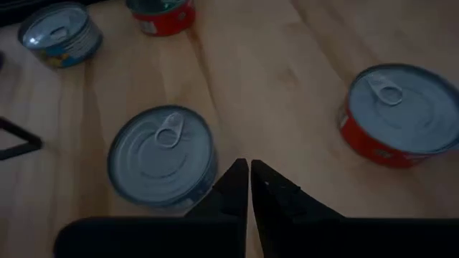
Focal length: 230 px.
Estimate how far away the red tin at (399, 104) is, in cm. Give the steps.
True size ≈ 8.7 cm
Edge pixels: (399, 64), (399, 168)
Apparent size = 168 - 64 = 104 px
Depth = focal length * true size / apparent size = 230 * 8.7 / 104 = 19.2 cm
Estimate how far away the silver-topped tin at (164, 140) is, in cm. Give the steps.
True size ≈ 8.2 cm
Edge pixels: (157, 207), (169, 105)
Apparent size = sqrt((169 - 157)^2 + (207 - 105)^2) = 103 px
Depth = focal length * true size / apparent size = 230 * 8.2 / 103 = 18.3 cm
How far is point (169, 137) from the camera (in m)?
0.185
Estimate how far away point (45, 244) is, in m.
0.184
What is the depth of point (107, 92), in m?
0.256
